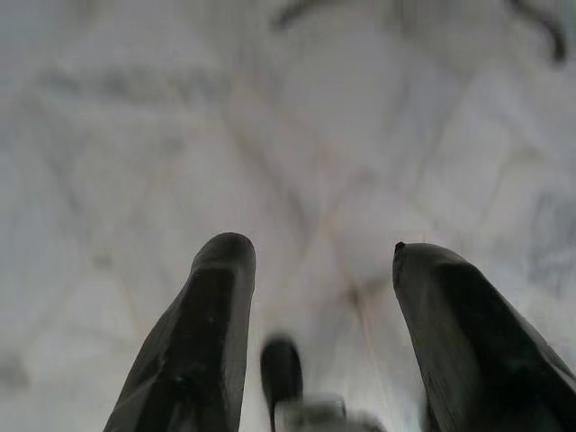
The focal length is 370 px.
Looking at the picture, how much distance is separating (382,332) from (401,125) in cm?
44.9

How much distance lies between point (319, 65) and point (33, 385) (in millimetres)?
855

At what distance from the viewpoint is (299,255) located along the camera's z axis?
692 mm

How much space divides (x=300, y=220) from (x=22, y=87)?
2.303 ft

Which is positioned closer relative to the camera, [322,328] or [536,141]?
[322,328]

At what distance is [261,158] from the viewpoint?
750 mm

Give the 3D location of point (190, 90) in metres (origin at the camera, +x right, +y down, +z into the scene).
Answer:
(-0.221, -0.275, 0.806)

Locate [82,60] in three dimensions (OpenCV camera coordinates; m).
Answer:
(-0.476, -0.351, 0.827)

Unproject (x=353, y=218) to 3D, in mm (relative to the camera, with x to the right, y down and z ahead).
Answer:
(125, 8, 719)

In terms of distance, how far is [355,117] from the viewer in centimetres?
81.5

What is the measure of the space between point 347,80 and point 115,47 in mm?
540

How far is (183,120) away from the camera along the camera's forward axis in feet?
2.570

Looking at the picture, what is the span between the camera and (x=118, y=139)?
77.5 centimetres

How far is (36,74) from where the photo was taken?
0.824 metres

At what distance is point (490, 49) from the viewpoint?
2.825ft

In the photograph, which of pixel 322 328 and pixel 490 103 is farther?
pixel 490 103

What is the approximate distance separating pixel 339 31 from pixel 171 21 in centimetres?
39.6

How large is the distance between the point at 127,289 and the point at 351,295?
0.415 meters

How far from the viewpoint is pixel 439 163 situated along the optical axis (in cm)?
78.7

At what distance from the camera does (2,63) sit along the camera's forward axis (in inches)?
32.62
